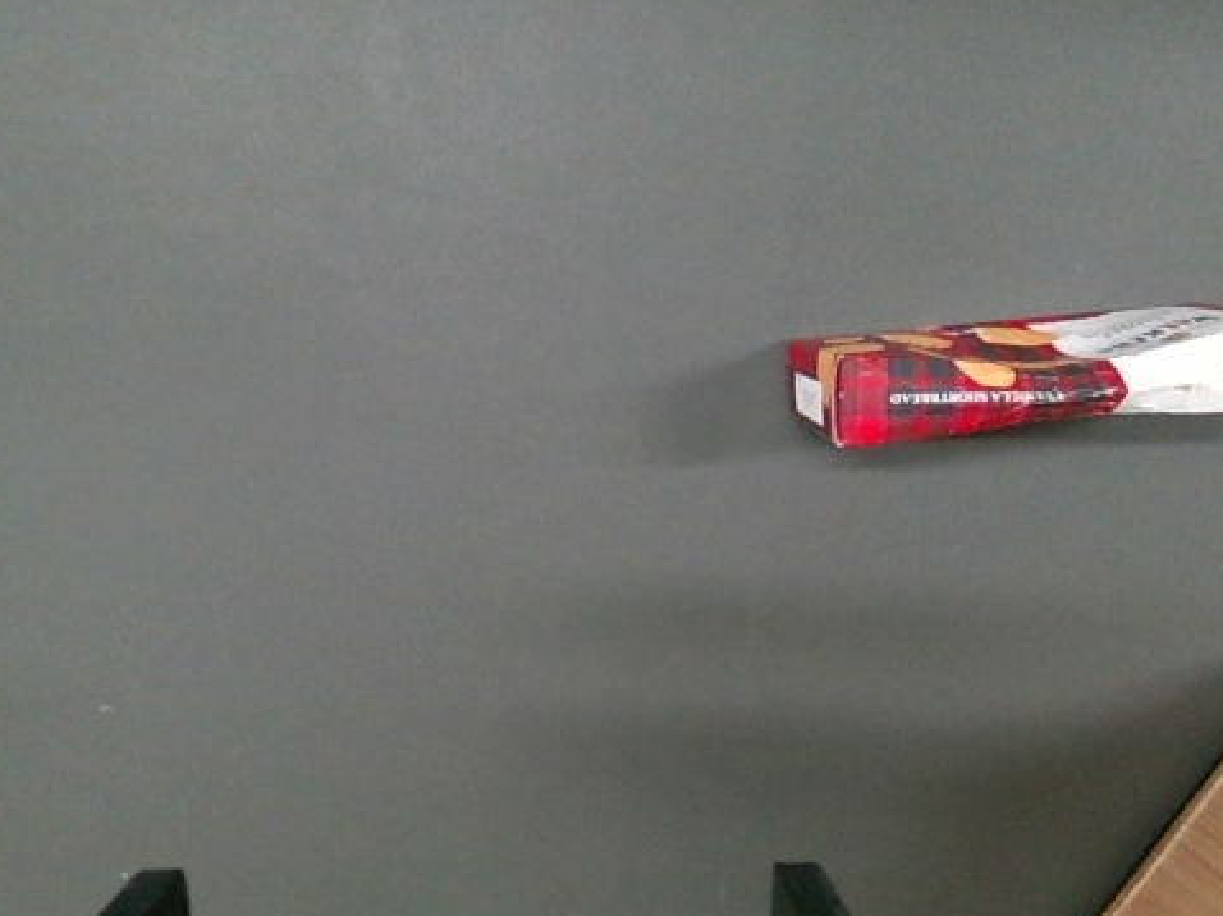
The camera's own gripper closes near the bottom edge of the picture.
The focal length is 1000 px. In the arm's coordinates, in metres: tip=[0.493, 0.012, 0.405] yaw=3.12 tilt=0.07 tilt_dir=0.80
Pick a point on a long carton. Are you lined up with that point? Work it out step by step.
Long carton: pixel (1052, 379)
Spot straight below the gripper: (556, 495)
Gap right in the image ~ 0.218 m
Gap up in the image ~ 0.067 m
Image right, in the arm's axes = (cos(yaw), sin(yaw)) = (cos(3.12), sin(3.12)) = (-1.000, 0.022)
Image up, in the arm's axes = (-sin(yaw), cos(yaw)) = (-0.022, -1.000)
Move = gap right * image right + gap up * image up = 0.218 * (-1.000, 0.022) + 0.067 * (-0.022, -1.000) = (-0.219, -0.062) m
Goal = tip + move = (0.493, 0.012) + (-0.219, -0.062) = (0.274, -0.050) m
Length of the move = sqrt((-0.219)**2 + (-0.062)**2) = 0.228 m
Lined up (within 0.02 m)? 0.228 >= 0.02, so no
